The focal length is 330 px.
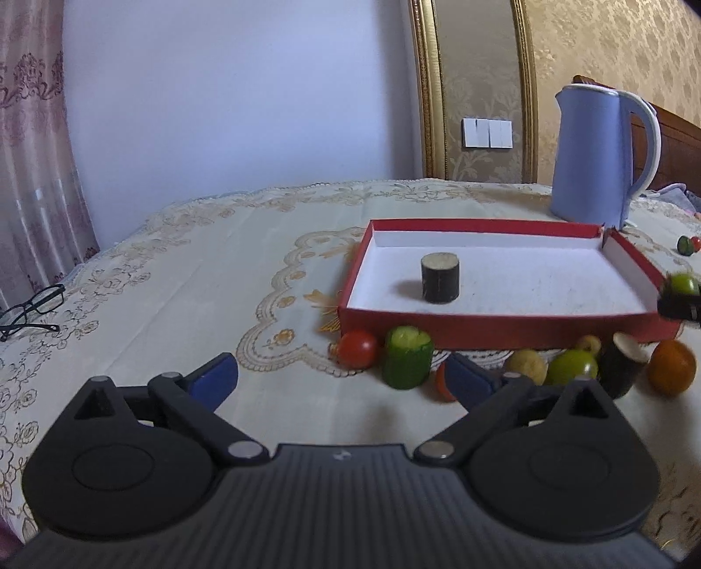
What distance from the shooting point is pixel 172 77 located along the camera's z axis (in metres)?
0.797

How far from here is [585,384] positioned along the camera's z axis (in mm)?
75

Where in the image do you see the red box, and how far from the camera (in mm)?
(495, 335), 209 mm

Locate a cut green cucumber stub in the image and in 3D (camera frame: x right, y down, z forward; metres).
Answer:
(406,357), at (0.039, 0.049, 0.191)

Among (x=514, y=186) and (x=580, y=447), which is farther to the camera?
(x=514, y=186)

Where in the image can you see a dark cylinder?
(439, 278)

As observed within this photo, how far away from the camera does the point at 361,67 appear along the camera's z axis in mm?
840

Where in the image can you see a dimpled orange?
[671,368]

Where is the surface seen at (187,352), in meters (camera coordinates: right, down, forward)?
(-0.129, 0.064, 0.246)

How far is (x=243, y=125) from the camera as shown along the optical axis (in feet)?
2.945

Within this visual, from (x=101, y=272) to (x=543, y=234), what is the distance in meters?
0.634

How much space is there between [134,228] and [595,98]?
132.7cm

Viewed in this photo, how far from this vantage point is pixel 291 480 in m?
0.052

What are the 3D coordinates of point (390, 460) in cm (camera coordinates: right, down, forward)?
(1.0, 3.7, 5.8)

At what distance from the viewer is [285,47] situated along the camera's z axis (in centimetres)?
79.6

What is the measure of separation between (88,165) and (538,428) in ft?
4.428

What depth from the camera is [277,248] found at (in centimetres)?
42.2

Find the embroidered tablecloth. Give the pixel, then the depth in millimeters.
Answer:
(175, 280), 367 millimeters

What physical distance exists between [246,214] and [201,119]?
1.816ft

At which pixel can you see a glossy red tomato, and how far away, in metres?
(357, 348), 0.212 metres

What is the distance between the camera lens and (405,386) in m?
0.196

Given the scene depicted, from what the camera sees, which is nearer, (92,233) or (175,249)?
(175,249)

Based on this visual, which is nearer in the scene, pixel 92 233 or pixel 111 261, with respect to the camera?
pixel 111 261
